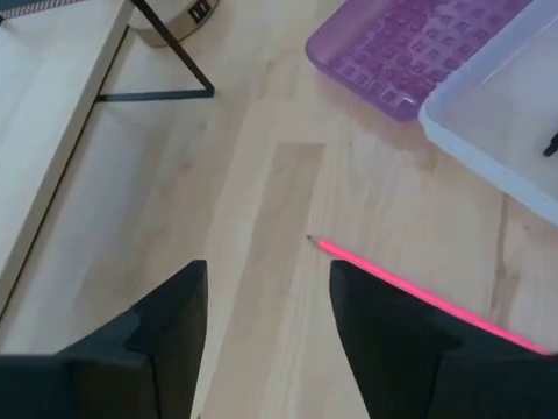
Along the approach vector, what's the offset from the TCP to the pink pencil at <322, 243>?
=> 19 centimetres
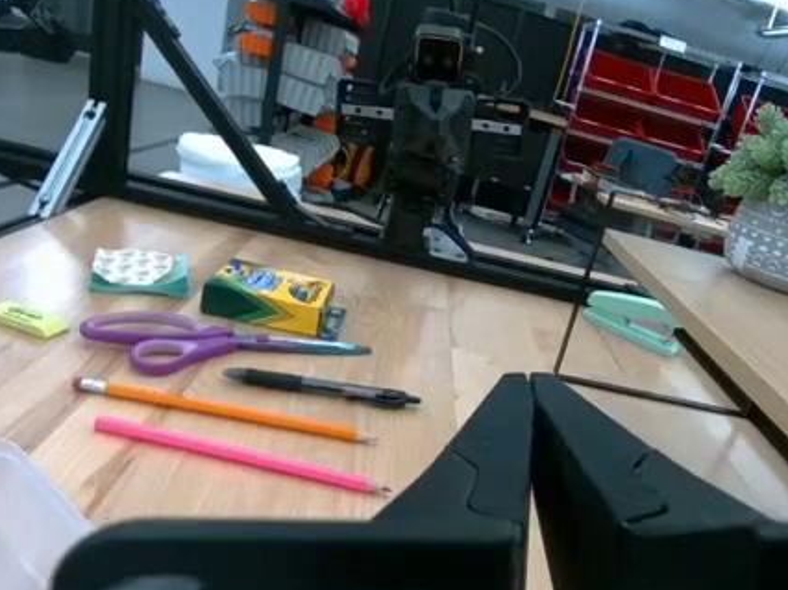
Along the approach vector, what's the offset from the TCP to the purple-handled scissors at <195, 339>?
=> 30 centimetres
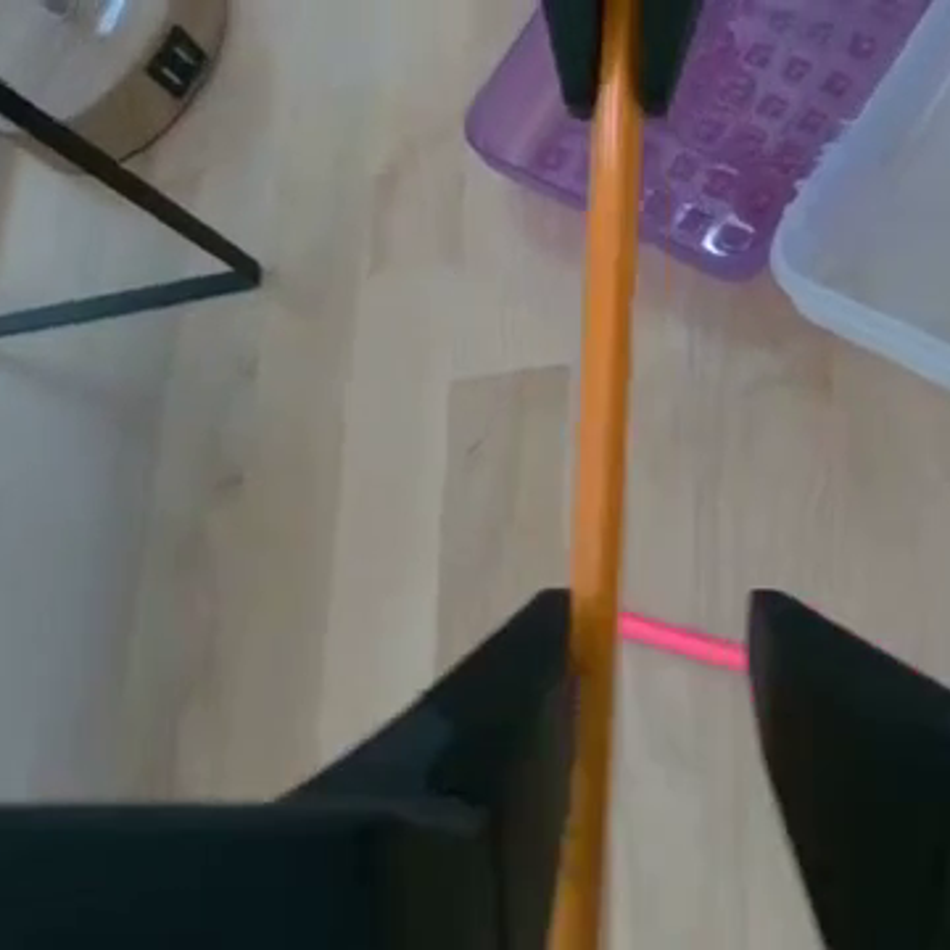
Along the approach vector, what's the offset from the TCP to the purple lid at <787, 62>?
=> 25 centimetres
